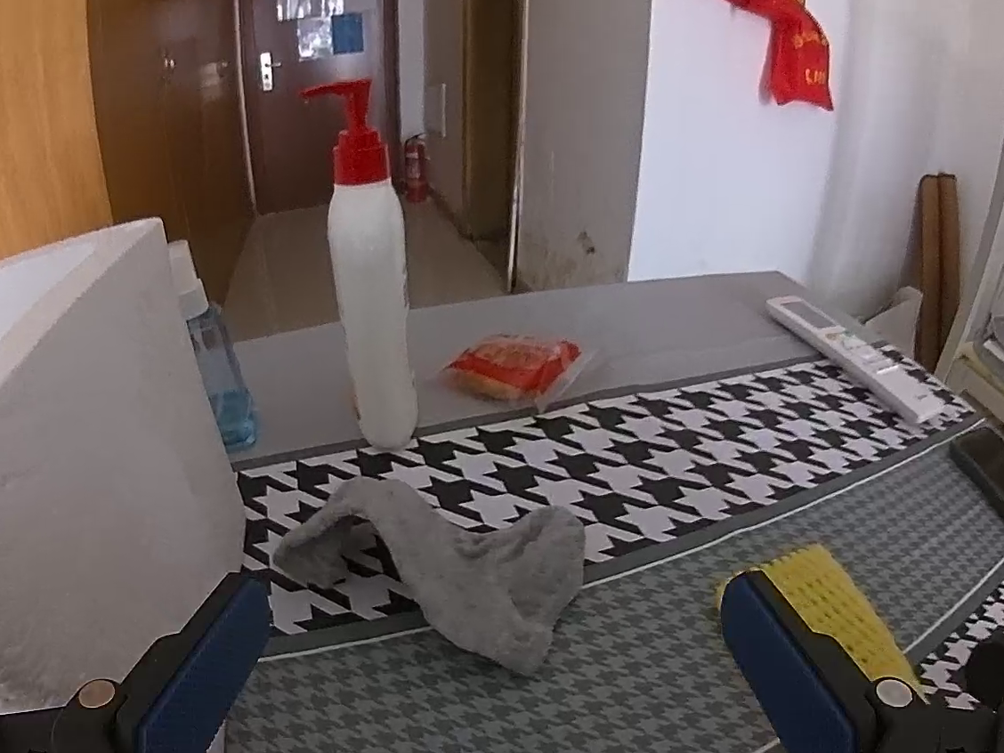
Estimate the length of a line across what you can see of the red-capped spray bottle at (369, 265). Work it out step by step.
Real span ≈ 3.5 cm
Opposite edges: (334, 271), (405, 260)
Span in the image = √((405 − 334)² + (271 − 260)²) = 72 px
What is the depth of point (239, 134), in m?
2.85
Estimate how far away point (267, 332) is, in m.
1.97
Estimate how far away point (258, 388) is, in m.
0.36
